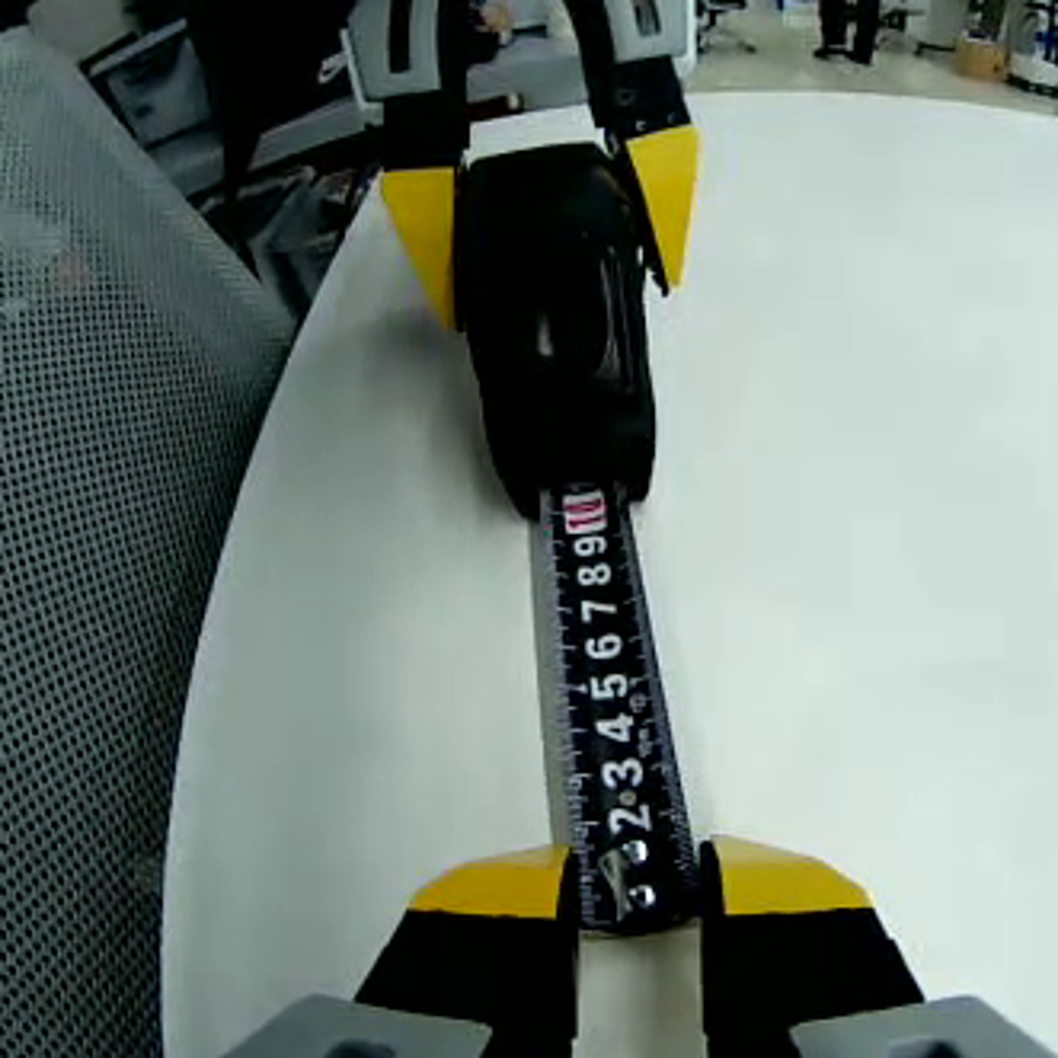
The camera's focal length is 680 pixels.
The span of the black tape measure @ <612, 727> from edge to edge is 24 mm.
